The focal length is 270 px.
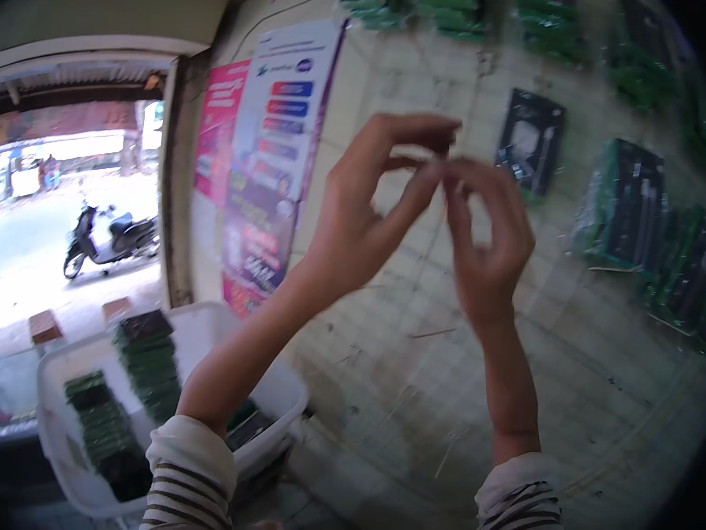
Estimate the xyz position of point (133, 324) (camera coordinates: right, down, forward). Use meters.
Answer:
(-0.606, 0.175, 0.559)

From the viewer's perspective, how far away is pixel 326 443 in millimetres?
941

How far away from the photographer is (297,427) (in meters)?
1.065

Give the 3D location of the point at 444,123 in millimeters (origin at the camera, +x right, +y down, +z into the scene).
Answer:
(51, -75, 126)

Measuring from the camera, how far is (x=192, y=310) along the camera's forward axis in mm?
786

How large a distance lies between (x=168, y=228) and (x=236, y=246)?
0.610 metres

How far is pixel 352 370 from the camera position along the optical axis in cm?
73.8

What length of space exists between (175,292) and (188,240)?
391 mm

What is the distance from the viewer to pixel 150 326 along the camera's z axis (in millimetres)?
583

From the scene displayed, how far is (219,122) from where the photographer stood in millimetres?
885

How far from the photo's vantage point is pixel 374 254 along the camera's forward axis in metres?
0.156

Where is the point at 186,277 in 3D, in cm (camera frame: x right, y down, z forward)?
(-98.4, 8.5, 139.7)

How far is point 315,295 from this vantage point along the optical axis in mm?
179

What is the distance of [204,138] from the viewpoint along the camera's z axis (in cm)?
98.6
